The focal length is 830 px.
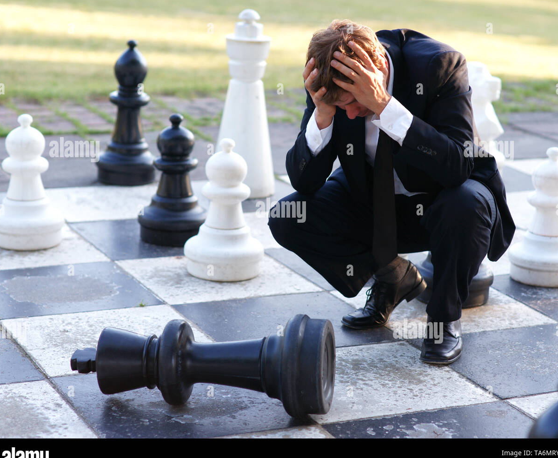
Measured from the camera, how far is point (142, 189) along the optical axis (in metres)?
4.77

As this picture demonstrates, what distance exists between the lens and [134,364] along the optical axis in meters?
2.34

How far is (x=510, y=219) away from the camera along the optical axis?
293 centimetres

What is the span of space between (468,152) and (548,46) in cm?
1028

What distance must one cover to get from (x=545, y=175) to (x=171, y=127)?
67.1 inches

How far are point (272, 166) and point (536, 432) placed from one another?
11.3ft

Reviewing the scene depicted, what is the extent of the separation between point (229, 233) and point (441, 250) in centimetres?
114

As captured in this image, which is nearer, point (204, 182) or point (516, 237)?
point (516, 237)

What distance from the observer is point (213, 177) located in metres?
3.57

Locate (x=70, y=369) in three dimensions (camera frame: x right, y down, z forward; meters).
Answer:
(-0.66, 0.45, 2.66)

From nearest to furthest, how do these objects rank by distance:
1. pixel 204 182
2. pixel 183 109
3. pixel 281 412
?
pixel 281 412
pixel 204 182
pixel 183 109

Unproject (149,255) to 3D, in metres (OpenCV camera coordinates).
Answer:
(-0.59, 0.12, 3.81)

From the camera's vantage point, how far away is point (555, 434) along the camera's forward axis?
158cm

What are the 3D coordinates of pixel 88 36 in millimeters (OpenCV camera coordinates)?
(-2459, -2480, 10756)

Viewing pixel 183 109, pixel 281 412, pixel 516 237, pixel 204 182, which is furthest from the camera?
pixel 183 109

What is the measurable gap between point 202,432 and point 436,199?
1.10 m

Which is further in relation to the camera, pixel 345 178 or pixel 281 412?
pixel 345 178

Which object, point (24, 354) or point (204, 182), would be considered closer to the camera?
point (24, 354)

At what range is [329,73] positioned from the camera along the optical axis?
2564mm

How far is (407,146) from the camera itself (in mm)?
2662

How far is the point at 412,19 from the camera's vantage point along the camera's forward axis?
46.5 ft

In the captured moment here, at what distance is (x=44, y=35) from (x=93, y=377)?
904 centimetres

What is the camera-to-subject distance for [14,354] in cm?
274
